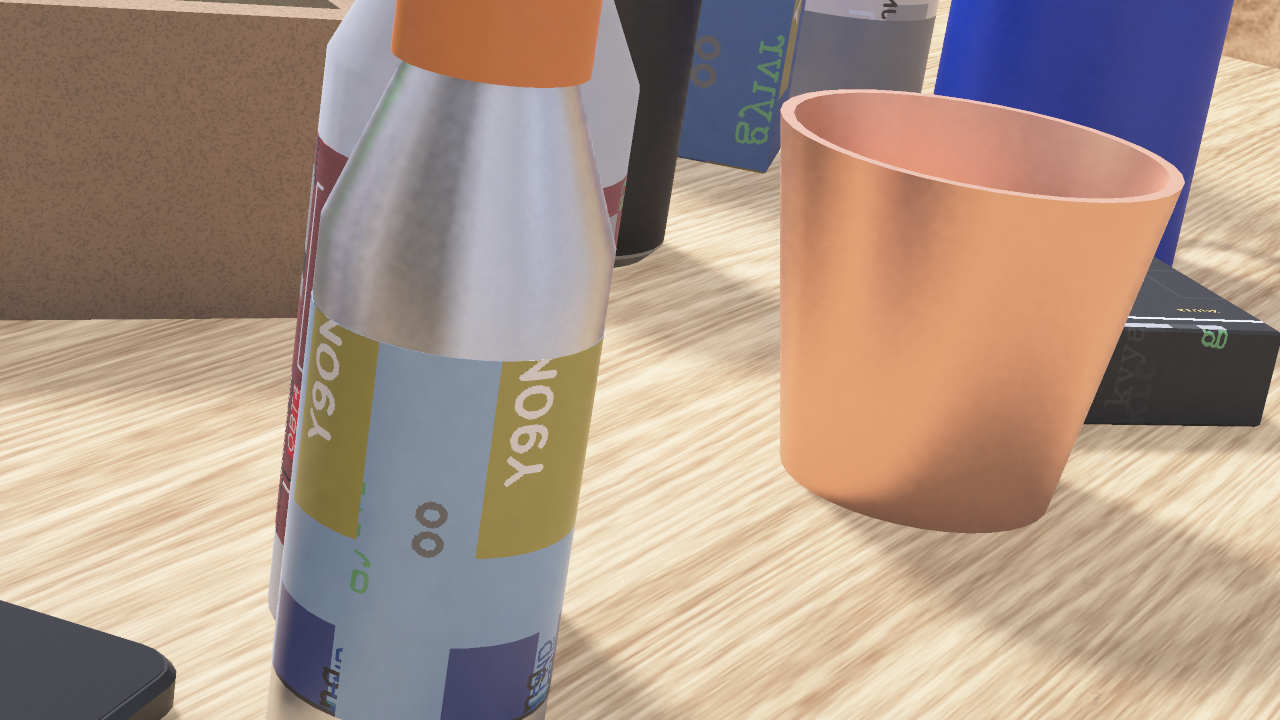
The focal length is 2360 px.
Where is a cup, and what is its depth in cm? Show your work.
Pixel: (951, 298)
Opposite edges: (780, 283), (1115, 346)
Span in pixels = √((1115 - 780)² + (346 - 283)²) = 341 px
Actual span ≈ 7.3 cm
Depth = focal length · actual span / span in pixels = 2360 · 7.3 / 341 = 50.5 cm
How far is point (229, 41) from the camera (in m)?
0.548
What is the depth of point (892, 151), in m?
0.553
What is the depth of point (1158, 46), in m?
0.691
